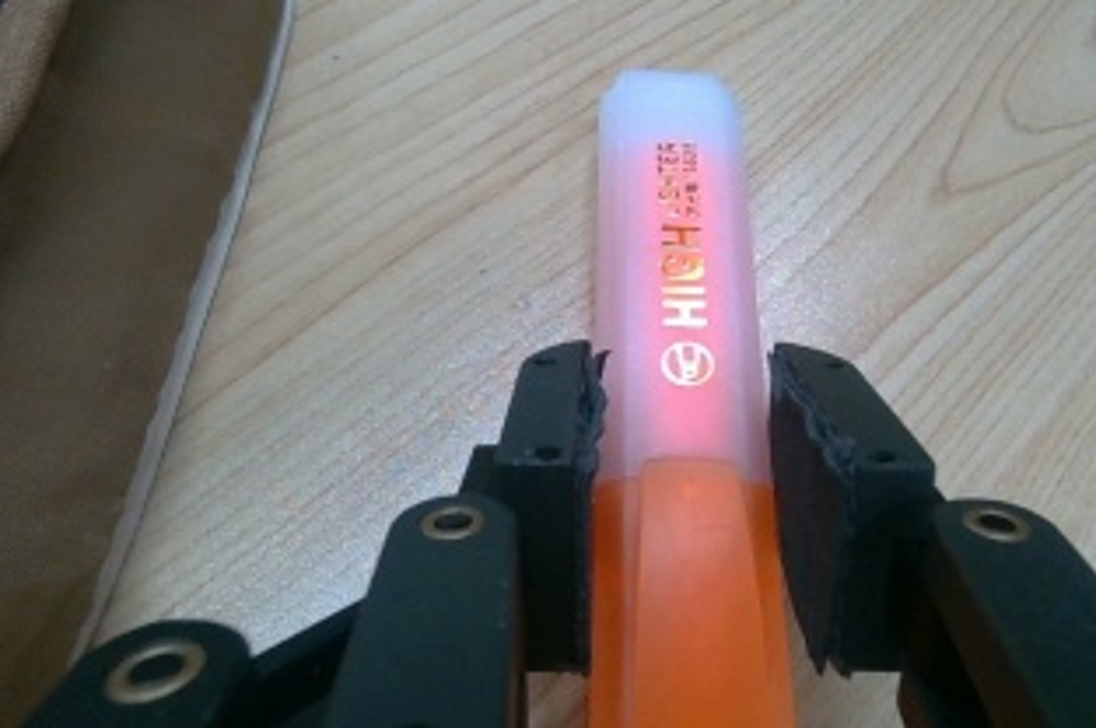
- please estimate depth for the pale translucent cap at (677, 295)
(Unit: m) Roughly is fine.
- About 0.10 m from the camera.
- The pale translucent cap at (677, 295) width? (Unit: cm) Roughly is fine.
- Somewhere near 2 cm.
